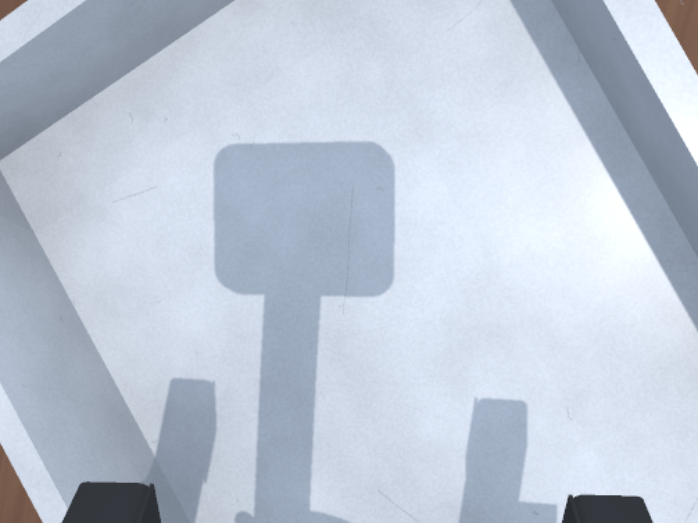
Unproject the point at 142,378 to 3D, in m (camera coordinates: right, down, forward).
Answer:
(-0.062, 0.035, 0.208)

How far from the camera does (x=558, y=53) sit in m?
0.177

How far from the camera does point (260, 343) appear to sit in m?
0.200

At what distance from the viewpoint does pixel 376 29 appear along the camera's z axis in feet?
0.611

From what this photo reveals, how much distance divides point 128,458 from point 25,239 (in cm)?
7.1

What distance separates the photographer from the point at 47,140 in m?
0.209

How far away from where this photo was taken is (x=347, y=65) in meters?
0.189

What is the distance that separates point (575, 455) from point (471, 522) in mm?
34

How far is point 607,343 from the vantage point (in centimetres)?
17.9

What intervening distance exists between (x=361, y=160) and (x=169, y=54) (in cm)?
6.3

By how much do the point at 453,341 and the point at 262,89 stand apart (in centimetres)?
8.7

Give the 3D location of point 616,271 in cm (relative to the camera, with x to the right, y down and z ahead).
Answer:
(6.9, 0.2, 17.8)

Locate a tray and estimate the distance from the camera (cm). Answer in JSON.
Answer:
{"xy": [368, 264], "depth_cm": 19.1}

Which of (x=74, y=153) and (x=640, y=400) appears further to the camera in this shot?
(x=74, y=153)

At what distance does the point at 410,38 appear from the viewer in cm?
18.5

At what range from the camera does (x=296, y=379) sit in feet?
0.650
